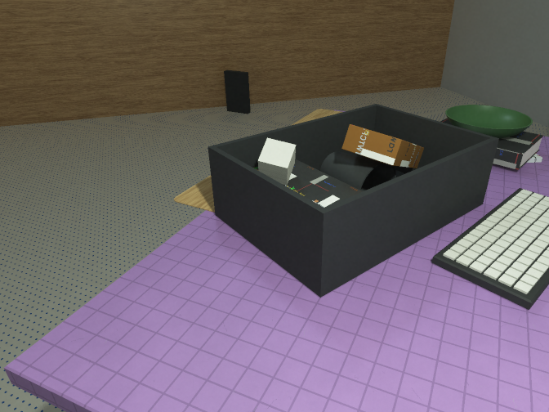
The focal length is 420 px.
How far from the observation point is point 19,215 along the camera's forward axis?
212.4 centimetres

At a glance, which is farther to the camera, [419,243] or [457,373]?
[419,243]

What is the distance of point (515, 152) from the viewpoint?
0.802 m

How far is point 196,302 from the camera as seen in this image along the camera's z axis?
0.520m

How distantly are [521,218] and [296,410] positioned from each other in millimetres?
474

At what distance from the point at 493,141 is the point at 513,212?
11.9 centimetres

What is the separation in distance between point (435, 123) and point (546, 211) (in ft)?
0.759

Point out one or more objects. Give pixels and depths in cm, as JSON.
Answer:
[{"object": "bowl", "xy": [488, 119], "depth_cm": 94.3}, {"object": "cube", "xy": [277, 160], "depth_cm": 58.8}, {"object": "box", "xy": [381, 147], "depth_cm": 60.1}, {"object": "keyboard", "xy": [519, 245], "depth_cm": 57.3}]

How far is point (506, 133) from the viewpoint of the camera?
2.692ft

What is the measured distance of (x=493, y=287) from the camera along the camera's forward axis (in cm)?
51.0

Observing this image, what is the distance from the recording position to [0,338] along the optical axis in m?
1.415

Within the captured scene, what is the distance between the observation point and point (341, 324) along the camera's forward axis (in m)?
0.478

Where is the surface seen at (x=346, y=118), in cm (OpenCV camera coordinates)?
(13.7, -16.5, 79.0)

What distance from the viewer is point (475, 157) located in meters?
0.628

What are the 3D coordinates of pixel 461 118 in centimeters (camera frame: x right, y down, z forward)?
(43.2, -20.3, 94.8)

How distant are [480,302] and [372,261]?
141mm

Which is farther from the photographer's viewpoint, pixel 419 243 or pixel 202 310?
pixel 419 243
